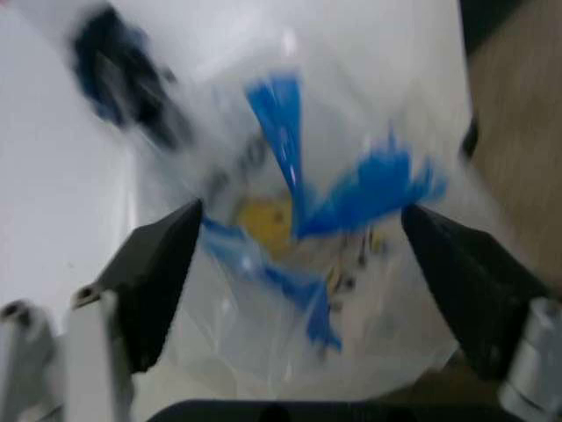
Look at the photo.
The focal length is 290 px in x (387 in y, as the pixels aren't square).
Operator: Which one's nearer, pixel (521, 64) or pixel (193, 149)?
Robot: pixel (193, 149)
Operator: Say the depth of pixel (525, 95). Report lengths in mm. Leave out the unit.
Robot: 723
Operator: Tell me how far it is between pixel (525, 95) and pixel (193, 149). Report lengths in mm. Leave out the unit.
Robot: 858
